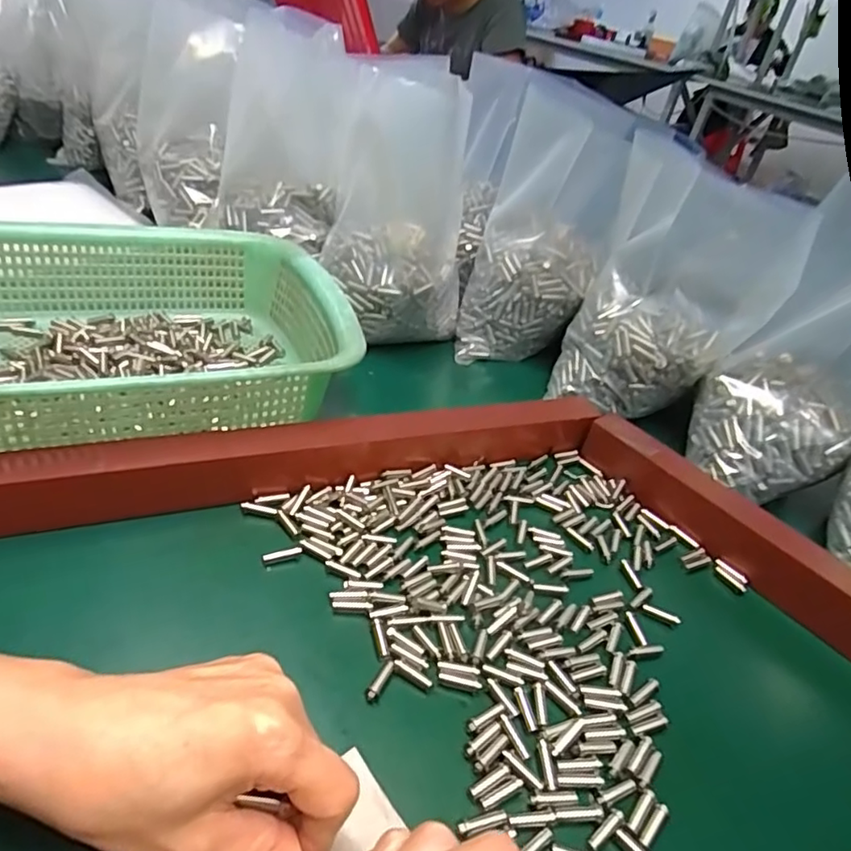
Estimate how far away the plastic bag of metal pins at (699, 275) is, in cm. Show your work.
Edge pixels: (714, 166), (626, 418)
Physical size ~ 20.9 cm
Apparent size = sqrt((714 - 626)**2 + (418 - 166)**2) = 267 px
Focal length ~ 600 px
Depth = focal length * physical size / apparent size = 600 * 20.9 / 267 = 47.0 cm
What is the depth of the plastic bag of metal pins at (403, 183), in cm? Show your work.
Edge pixels: (402, 58), (384, 344)
Physical size ~ 24.3 cm
Apparent size = sqrt((402 - 384)**2 + (344 - 58)**2) = 287 px
Depth = focal length * physical size / apparent size = 600 * 24.3 / 287 = 50.8 cm
